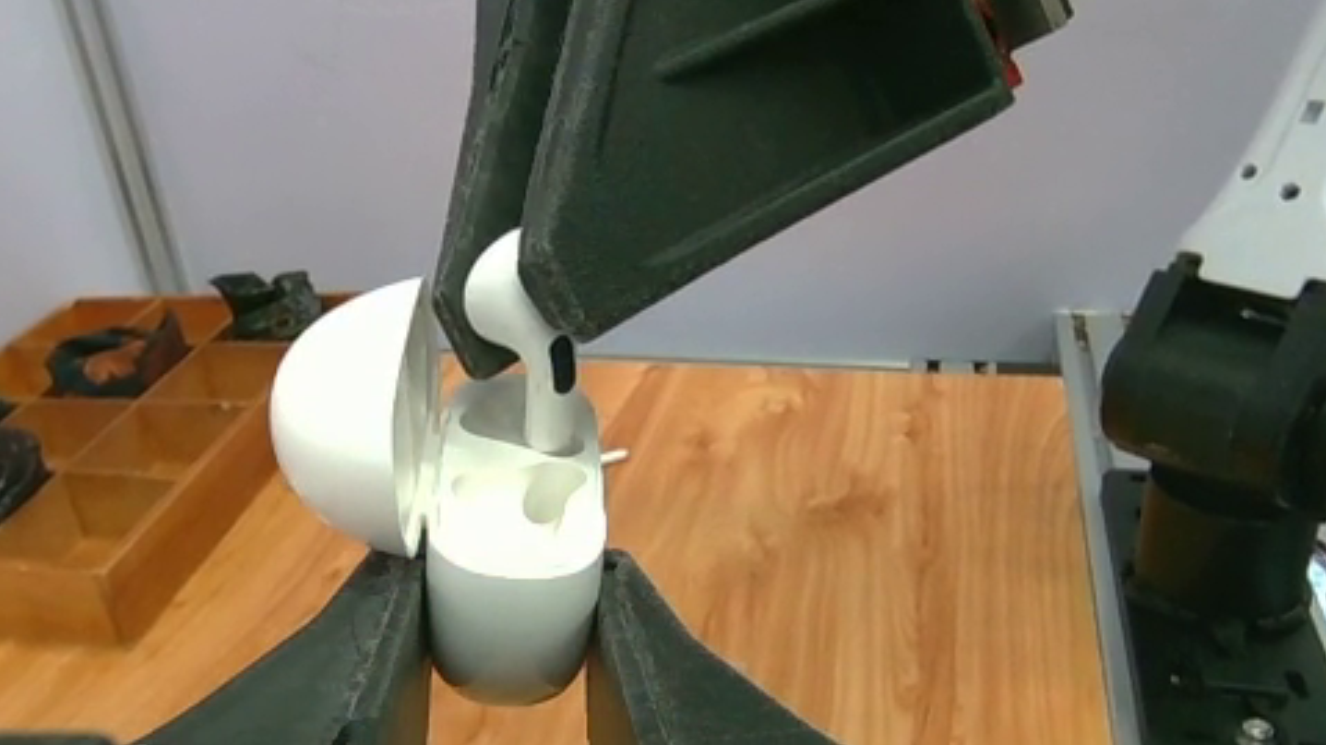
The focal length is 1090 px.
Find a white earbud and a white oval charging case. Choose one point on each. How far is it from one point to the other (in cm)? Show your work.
White earbud: pixel (494, 300), depth ~ 12.4 cm
White oval charging case: pixel (402, 472), depth ~ 11.5 cm
Gap in the image plane ~ 2.1 cm
Depth gap = 12.4 - 11.5 = 0.9 cm
Distance = sqrt(gap in the image plane**2 + depth gap**2) = sqrt(2.1**2 + 0.9**2) = 2.3 cm
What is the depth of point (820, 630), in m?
0.493
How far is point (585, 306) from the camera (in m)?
0.118
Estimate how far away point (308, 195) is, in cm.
89.1
